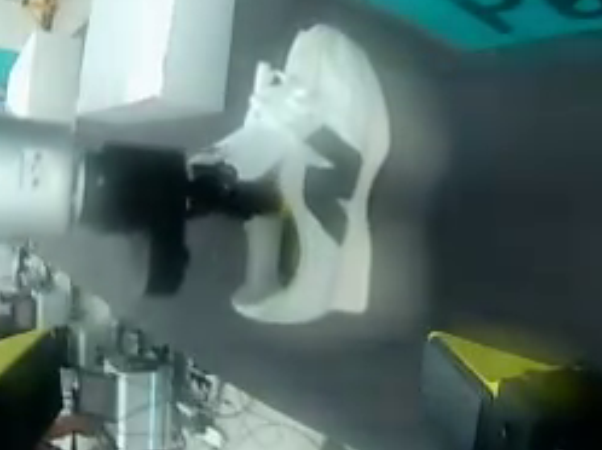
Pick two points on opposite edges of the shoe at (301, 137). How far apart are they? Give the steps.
True size ≈ 27.7 cm
Opposite edges: (301, 35), (301, 322)
Apparent size = 322 - 35 = 287 px
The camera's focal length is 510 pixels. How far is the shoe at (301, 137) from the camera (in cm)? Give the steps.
Distance from the camera = focal length * true size / apparent size = 510 * 27.7 / 287 = 49.2 cm
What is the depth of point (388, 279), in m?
0.449
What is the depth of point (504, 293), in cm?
35.2
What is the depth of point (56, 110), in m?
1.279
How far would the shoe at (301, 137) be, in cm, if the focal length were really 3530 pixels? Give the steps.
Distance from the camera = focal length * true size / apparent size = 3530 * 27.7 / 287 = 340.7 cm
